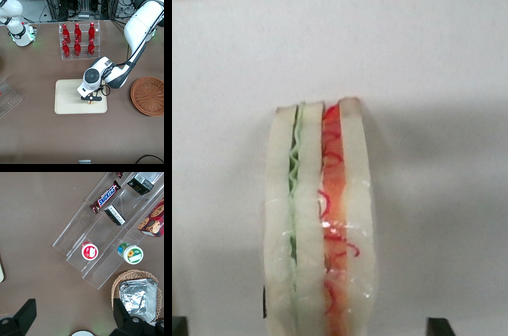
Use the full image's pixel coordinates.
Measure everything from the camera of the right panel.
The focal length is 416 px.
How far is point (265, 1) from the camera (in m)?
0.214
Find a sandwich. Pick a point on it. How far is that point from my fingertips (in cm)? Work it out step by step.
Where the fingertips would meet: pixel (311, 324), depth: about 16.3 cm
Sandwich: pixel (318, 250), depth: about 16.0 cm
Forward = object depth - fingertip depth = 16.0 - 16.3 = -0.3 cm
Right of the fingertips: about 0.3 cm
Down from the fingertips: about -3.0 cm
Total distance = sqrt(forward^2 + right^2 + down^2) = sqrt((-0.3)^2 + 0.3^2 + (-3.0)^2) = 3.0 cm
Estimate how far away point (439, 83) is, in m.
0.225
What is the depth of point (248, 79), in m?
0.226
